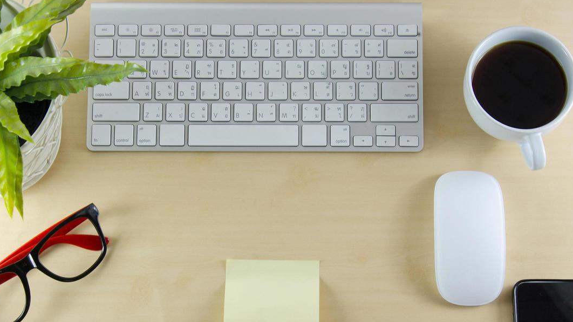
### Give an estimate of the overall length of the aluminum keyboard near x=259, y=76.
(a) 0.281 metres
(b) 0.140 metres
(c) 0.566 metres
a

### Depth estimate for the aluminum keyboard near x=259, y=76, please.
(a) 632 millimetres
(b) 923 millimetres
a

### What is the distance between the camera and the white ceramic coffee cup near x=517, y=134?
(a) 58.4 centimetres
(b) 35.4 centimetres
a

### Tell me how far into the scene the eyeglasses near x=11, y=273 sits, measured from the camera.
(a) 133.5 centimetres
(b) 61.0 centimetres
b

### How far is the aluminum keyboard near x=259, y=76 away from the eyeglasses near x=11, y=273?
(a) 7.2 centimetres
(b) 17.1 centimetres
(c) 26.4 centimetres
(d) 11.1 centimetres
c

